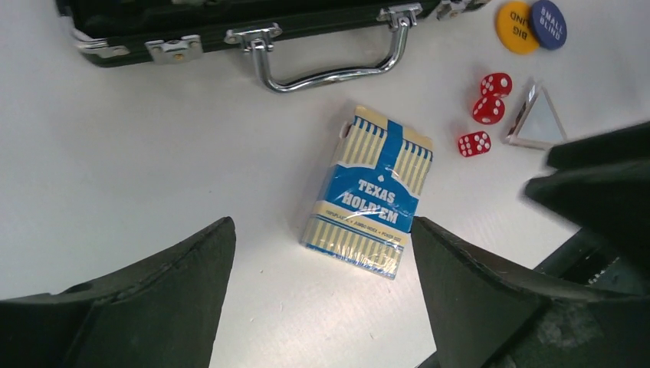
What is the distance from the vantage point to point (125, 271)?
0.087 meters

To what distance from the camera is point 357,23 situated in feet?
0.755

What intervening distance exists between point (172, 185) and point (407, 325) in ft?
0.631

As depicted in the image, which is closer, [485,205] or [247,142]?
[247,142]

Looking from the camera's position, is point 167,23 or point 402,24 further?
point 402,24

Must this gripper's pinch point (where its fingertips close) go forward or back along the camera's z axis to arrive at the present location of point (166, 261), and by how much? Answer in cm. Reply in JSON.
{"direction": "back", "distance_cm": 5.6}

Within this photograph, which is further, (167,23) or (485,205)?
(485,205)

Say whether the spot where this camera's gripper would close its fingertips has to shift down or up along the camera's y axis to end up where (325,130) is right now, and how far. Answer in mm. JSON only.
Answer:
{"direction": "up", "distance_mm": 57}

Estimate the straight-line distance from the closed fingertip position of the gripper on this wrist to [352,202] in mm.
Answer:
71

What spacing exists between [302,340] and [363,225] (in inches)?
3.48

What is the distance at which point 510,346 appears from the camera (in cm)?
7.1

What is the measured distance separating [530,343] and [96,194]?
0.224 metres

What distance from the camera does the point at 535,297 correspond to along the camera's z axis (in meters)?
0.062

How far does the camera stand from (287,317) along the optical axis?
0.220 meters

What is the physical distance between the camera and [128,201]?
0.201 meters

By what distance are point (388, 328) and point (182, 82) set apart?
22.3cm

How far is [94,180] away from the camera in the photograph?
19.7 centimetres

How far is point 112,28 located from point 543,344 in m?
0.224

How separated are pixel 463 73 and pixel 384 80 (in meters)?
0.074

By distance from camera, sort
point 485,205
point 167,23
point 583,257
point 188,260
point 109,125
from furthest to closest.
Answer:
point 583,257, point 485,205, point 109,125, point 167,23, point 188,260

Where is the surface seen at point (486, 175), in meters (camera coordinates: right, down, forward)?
(0.133, -0.008, 0.273)

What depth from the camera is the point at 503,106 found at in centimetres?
26.4

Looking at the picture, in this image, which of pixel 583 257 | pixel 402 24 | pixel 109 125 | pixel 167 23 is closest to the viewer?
pixel 167 23

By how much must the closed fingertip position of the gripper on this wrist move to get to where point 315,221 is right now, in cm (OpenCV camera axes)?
(-0.6, 0.5, 6.2)

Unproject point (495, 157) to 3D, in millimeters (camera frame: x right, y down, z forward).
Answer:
(143, -23, 277)

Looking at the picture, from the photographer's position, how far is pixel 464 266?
3.64 inches

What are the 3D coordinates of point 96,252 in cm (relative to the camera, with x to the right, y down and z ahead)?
(-13.7, 4.0, 19.4)
